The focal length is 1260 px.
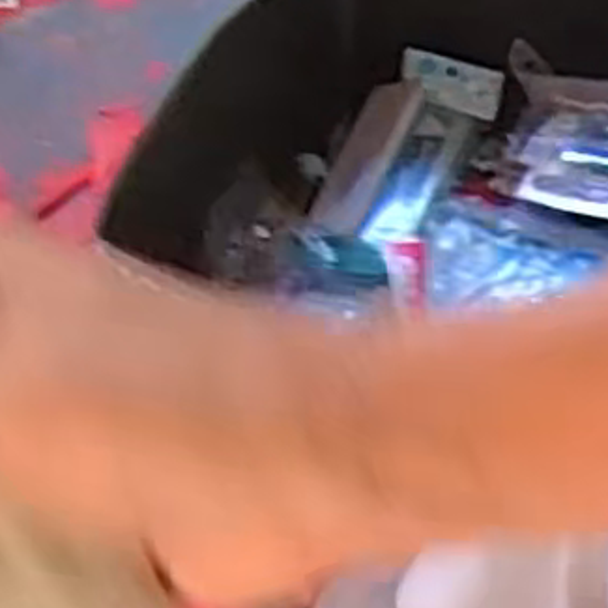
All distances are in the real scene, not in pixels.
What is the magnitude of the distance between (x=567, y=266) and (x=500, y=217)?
60 mm

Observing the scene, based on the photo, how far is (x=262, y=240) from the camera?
0.816 metres

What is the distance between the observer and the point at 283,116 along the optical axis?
851mm

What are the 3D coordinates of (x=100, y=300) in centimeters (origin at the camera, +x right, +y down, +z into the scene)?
(-3.2, 0.0, 20.6)

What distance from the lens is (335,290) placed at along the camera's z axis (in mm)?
797

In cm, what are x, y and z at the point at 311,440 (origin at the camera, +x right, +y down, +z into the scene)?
(0.1, 2.2, 20.6)

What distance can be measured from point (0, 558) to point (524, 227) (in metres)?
0.656

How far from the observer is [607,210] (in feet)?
2.612

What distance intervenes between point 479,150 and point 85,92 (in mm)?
317

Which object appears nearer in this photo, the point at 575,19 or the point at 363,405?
the point at 363,405

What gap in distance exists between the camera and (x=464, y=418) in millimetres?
219

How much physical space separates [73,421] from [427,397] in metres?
0.061

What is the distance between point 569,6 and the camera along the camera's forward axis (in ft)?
2.703

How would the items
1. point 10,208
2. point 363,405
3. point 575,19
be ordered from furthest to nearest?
point 10,208
point 575,19
point 363,405

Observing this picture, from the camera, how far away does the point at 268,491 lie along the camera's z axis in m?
0.207

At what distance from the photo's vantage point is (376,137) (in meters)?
0.885

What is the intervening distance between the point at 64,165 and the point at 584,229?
1.269ft

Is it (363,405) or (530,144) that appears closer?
(363,405)

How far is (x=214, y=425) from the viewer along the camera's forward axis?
0.655 feet

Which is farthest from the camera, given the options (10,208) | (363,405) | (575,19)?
(10,208)

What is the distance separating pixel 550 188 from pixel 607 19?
0.372 ft

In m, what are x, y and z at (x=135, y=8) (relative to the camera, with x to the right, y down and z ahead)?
(-0.130, -0.230, 1.033)

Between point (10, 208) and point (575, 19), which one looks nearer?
point (575, 19)
